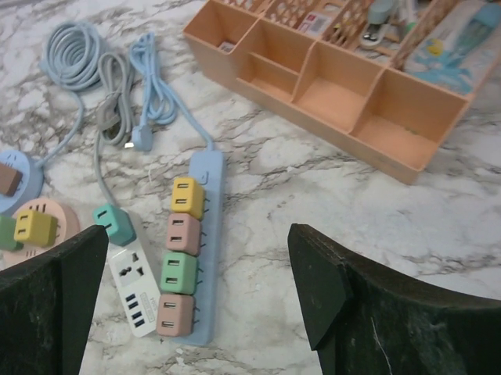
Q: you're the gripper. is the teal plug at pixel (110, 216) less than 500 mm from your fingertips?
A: yes
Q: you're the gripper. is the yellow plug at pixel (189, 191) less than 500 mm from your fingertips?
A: yes
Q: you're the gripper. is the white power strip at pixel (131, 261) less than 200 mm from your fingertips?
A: no
